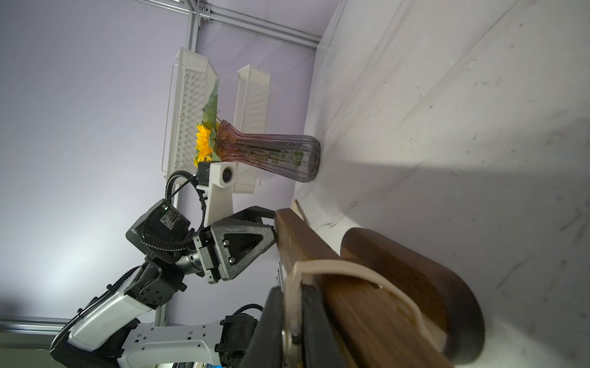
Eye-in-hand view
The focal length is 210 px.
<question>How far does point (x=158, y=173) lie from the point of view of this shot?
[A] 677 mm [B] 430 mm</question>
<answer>A</answer>
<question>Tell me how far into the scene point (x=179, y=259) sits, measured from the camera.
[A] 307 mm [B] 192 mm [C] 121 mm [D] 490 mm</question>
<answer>A</answer>
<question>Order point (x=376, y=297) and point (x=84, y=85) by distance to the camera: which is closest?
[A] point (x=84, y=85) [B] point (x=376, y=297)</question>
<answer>B</answer>
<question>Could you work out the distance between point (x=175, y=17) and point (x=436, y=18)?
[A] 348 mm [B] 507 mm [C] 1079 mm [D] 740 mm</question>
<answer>D</answer>
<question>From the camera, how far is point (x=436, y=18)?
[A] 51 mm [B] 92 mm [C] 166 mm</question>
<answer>C</answer>
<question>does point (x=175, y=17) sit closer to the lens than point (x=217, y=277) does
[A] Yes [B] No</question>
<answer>B</answer>
